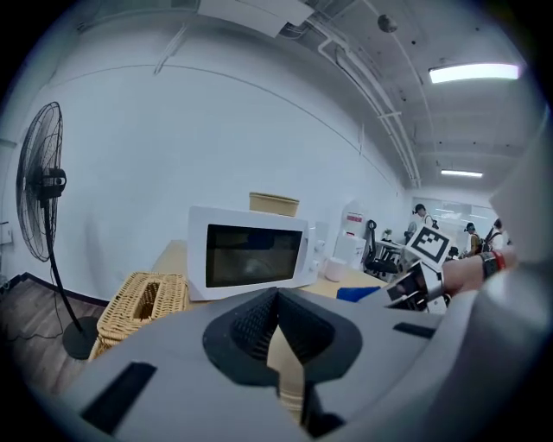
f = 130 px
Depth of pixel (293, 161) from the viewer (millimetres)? 1243 mm
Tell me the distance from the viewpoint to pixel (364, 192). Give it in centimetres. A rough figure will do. 195 cm
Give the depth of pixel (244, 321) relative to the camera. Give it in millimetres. 66 mm
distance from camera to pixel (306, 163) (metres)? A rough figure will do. 1.32 m
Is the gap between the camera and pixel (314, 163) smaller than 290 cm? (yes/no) Yes
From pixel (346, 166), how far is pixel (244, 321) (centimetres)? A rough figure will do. 206 cm
